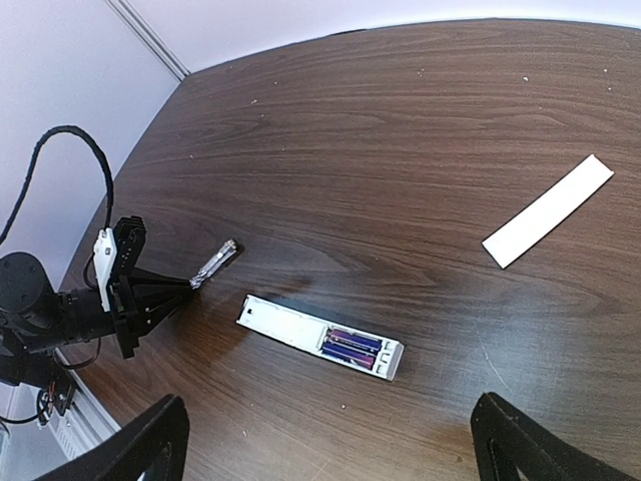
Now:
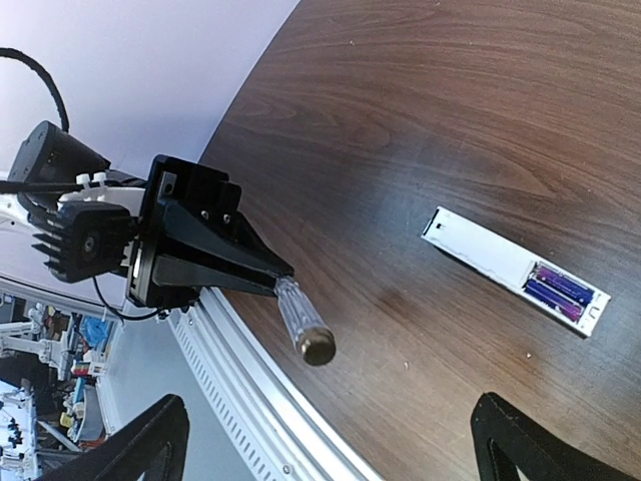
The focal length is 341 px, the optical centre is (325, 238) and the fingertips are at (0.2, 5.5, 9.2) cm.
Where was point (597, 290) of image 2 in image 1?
[385, 338]
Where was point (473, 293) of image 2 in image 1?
[286, 362]
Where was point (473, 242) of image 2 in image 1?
[275, 319]
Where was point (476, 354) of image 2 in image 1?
[298, 413]
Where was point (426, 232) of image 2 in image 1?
[239, 318]
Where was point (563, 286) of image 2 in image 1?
[354, 341]
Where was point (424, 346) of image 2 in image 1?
[255, 414]
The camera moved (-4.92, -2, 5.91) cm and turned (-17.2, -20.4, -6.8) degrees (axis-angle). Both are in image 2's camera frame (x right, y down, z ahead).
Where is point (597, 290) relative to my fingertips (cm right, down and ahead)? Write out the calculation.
Same point in image 1: (385, 338)
Lens distortion: too large to triangulate
Depth by eye: about 16.6 cm
Right of the camera: about 17.2 cm
Down from the camera: about 3.3 cm
From the fingertips = (right, down, depth) - fingertips = (17.2, 3.3, 16.6) - (0.2, 5.5, 9.2) = (17.0, -2.2, 7.4) cm
Between the fingers? no
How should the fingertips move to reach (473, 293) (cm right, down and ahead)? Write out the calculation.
Same point in image 1: (286, 362)
Lens distortion: too large to triangulate
Depth by eye: about 24.6 cm
Right of the camera: about 11.5 cm
Down from the camera: about 4.3 cm
From the fingertips = (right, down, depth) - fingertips = (11.5, 4.3, 24.6) - (0.2, 5.5, 9.2) = (11.3, -1.2, 15.4) cm
Between the fingers? no
